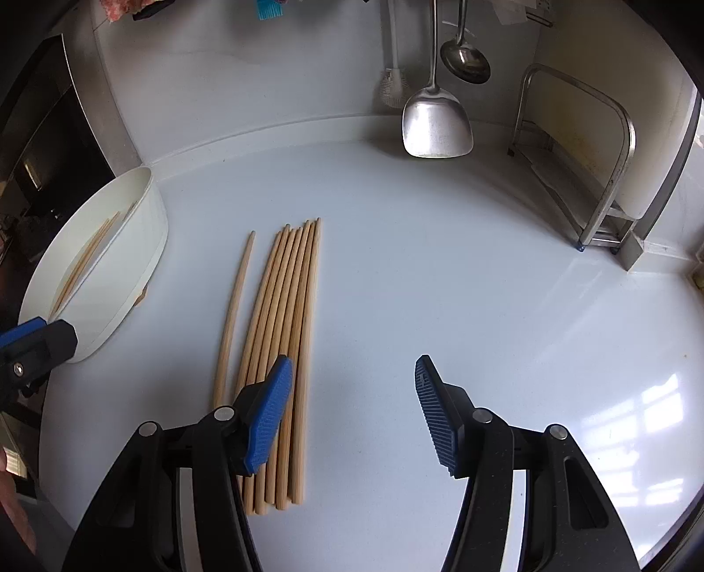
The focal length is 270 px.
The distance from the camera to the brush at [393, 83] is 27.8 centimeters.
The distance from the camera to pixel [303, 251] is 23.1 centimeters.
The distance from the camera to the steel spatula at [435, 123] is 26.7 centimeters.
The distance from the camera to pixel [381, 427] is 15.0 centimeters.
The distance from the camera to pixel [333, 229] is 24.8 centimeters.
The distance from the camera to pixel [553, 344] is 16.5 centimeters.
